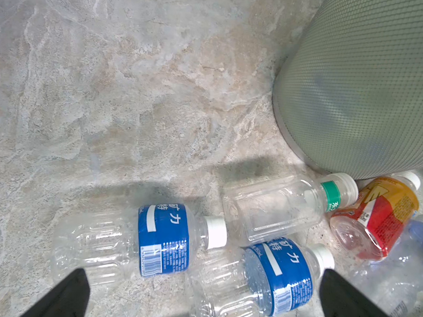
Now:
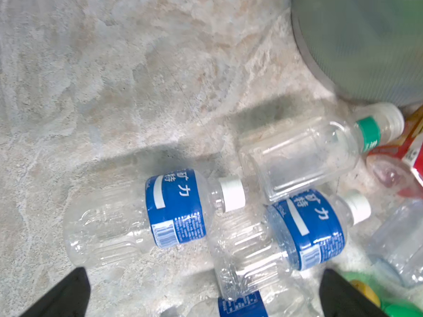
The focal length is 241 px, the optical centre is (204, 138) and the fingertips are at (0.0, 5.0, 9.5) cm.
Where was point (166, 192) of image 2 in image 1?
[158, 218]
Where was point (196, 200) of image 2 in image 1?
[185, 229]
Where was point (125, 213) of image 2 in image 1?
[116, 233]
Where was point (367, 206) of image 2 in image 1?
[331, 258]
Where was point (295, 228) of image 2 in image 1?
[270, 268]
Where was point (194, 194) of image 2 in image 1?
[183, 223]
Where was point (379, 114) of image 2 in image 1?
[339, 181]
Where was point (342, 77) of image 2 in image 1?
[310, 148]
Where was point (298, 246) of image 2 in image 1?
[272, 286]
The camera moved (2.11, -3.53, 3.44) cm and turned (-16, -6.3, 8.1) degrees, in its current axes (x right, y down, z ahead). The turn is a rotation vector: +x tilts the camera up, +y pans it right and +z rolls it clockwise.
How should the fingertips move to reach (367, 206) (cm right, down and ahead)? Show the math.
Same point in image 1: (331, 258)
Lens distortion: small, but non-square pixels can throw off triangulation
Depth ≈ 24.0 cm
Right of the camera ≈ 16.2 cm
Down from the camera ≈ 6.3 cm
From the fingertips = (right, down, depth) − fingertips = (16.2, 6.3, 24.0) − (0.0, 5.0, 9.5) = (16.2, 1.3, 14.5) cm
Would closing now pinch that exact spot? no
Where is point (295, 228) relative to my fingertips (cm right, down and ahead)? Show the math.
Same point in image 1: (270, 268)
Lens distortion: small
Corrected for the turn = (270, 268) rotated by (16, 6.3, -8.1) degrees = (304, 183)
Disparity in y = 183 − 228 = -45 px
Pixels from centre = 183 − 138 = 45 px
Depth = (focal length × move down − pixels from centre × move ahead) / disparity = (241 × (-3.53) − 45 × 3.44) / (-45) = (-850.73 − 154.8) / (-45) = -1005.53 / (-45) = 22.3 cm
Right of the camera ≈ 8.4 cm
Down from the camera ≈ 7.8 cm
From the fingertips = (right, down, depth) − fingertips = (8.4, 7.8, 22.3) − (0.0, 5.0, 9.5) = (8.4, 2.8, 12.8) cm
Would closing now pinch that exact spot? no
